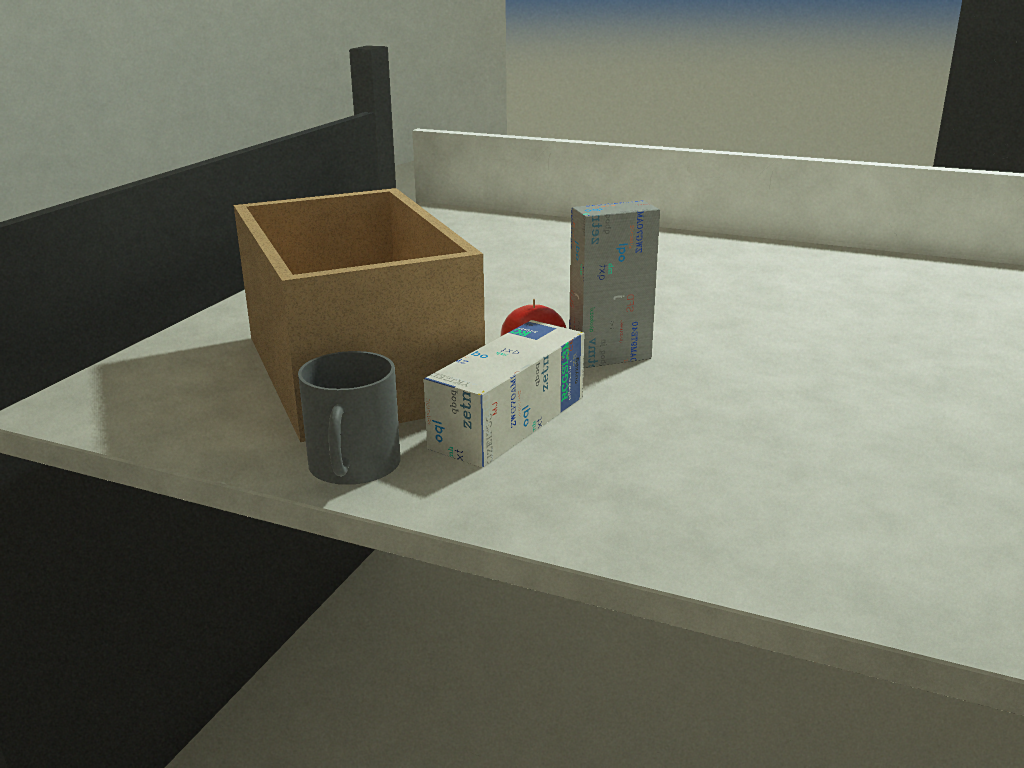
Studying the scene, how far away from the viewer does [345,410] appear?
2.824 ft

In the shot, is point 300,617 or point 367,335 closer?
point 367,335

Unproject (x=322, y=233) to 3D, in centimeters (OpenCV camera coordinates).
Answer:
(-23.3, -18.5, 118.9)

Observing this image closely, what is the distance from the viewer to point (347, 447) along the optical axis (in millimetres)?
877

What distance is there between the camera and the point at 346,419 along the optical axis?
0.86 metres

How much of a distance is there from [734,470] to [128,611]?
960 mm

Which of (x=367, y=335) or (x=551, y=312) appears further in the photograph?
(x=551, y=312)

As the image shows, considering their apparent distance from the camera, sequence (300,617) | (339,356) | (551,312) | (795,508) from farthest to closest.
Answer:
(300,617)
(551,312)
(339,356)
(795,508)

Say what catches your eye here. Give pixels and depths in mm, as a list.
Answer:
- box (503, 392): 917 mm

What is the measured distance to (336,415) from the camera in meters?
0.84

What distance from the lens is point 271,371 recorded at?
108.6 centimetres

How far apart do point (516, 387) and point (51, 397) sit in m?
0.53

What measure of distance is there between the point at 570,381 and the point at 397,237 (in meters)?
0.33

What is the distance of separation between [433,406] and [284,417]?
0.19m

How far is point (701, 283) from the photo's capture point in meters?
1.39

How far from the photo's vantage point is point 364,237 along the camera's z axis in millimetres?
1212

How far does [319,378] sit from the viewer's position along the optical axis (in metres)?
0.92

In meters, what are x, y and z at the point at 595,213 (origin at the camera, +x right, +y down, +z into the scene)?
(0.091, -0.186, 1.059)
